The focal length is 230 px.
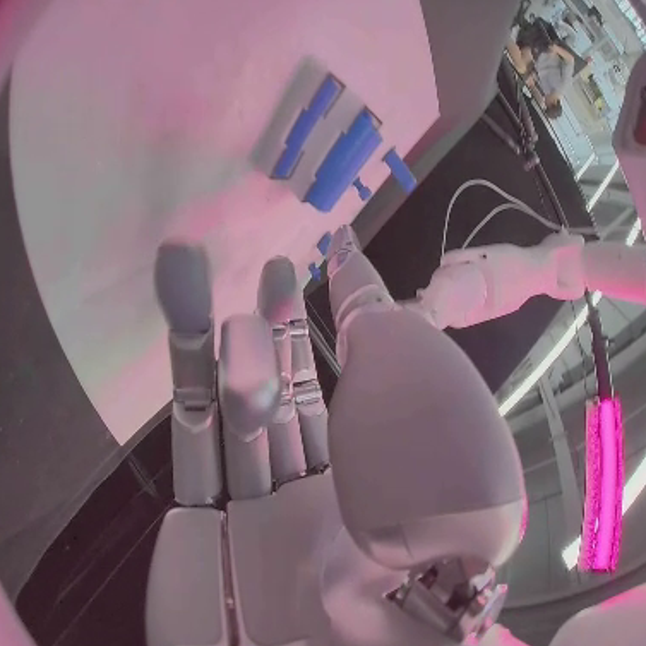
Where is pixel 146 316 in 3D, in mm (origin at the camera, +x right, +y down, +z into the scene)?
(-115, -5, 128)

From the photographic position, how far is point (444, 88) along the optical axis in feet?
0.641

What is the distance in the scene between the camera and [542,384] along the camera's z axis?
1.886m

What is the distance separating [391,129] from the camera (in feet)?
0.645

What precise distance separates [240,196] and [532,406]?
132.53 inches

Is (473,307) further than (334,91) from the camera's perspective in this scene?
Yes

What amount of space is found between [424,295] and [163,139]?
35.8cm

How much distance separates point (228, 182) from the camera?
0.370 ft

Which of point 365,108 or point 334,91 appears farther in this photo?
point 365,108

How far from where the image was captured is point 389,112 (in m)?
0.168

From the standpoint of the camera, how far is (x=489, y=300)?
1.144 ft

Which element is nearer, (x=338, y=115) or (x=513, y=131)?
(x=338, y=115)

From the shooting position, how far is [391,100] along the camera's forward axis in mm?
154

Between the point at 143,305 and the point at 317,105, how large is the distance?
0.432 feet

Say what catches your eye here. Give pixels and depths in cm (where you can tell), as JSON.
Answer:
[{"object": "blocks", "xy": [341, 156], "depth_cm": 13.2}, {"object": "board", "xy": [203, 96]}]

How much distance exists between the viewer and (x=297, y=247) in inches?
10.45

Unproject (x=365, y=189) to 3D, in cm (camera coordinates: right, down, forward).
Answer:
(4.2, -11.1, 22.4)

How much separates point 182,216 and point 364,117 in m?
0.111
